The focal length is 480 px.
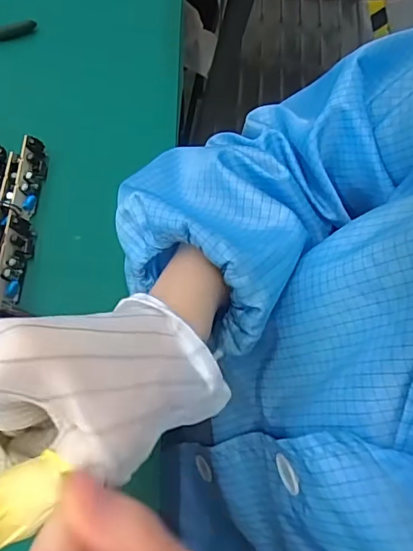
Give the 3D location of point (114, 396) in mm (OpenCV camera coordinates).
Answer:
(-33, 40, 167)

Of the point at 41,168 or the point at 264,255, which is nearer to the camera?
the point at 264,255

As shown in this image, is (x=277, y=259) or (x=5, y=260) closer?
(x=277, y=259)

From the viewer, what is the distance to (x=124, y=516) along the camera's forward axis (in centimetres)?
14.8

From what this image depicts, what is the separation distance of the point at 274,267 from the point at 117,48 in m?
0.577

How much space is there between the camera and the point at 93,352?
168 millimetres

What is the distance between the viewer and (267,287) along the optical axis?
0.247 m

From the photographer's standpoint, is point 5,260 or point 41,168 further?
point 41,168

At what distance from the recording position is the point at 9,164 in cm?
31.1

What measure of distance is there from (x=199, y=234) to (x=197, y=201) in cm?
7.1

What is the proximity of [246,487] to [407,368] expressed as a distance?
182 millimetres

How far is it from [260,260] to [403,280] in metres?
0.061

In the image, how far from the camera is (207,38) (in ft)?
2.478

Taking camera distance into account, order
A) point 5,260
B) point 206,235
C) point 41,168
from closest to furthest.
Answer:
point 206,235
point 5,260
point 41,168

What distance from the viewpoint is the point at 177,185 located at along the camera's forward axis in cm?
32.6

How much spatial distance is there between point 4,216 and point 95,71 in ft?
1.616

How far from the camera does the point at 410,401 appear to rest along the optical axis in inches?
8.45

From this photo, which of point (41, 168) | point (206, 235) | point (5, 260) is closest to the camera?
point (206, 235)

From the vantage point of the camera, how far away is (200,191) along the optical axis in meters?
0.309

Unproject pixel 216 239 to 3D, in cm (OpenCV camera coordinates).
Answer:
(0.3, -2.0, 24.2)

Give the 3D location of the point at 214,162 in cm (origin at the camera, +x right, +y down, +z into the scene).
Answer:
(0.3, -7.3, 30.1)

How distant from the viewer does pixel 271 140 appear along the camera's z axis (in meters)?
0.346
